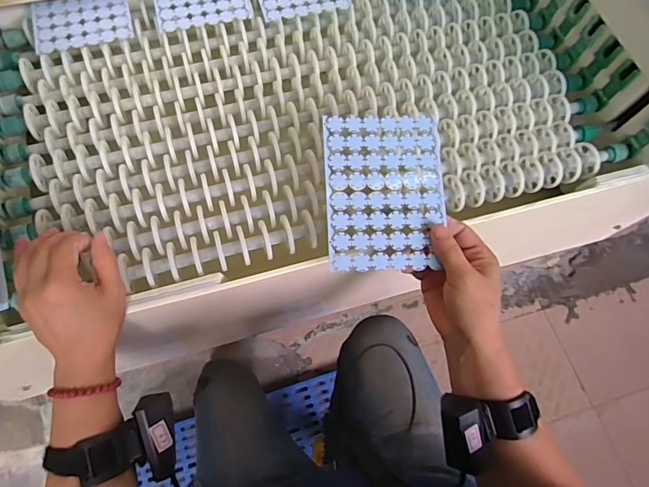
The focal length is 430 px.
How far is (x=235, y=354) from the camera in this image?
125.5 centimetres

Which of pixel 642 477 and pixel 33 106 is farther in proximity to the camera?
pixel 642 477

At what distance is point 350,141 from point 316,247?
0.112 m

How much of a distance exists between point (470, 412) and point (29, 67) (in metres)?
0.610

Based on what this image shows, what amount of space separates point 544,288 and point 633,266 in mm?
345

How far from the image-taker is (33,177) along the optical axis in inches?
16.69

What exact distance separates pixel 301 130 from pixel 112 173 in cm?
21.7

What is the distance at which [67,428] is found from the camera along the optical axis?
1.082 ft

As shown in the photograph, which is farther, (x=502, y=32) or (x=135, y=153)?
(x=502, y=32)

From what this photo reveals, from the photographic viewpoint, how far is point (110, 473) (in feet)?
1.080

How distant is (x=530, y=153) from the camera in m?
0.511

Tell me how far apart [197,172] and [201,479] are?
1.405 ft

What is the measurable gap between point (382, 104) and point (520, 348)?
3.696 feet

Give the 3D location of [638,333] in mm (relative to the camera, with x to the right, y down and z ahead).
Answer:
(992, 285, 1454)

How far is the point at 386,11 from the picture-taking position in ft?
1.863

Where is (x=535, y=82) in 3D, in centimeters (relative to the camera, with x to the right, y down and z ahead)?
(25.9, -19.9, 55.3)

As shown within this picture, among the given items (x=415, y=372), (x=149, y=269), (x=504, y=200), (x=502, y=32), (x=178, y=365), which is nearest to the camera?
(x=149, y=269)

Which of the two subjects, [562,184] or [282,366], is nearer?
[562,184]

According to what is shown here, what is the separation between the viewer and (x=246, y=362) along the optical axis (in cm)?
125.2

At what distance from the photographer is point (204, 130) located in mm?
481

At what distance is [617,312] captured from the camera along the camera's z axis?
4.850 ft

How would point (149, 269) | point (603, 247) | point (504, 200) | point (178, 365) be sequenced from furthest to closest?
point (603, 247), point (178, 365), point (504, 200), point (149, 269)

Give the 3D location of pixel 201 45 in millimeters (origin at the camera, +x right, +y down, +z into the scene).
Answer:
(-155, -248, 523)
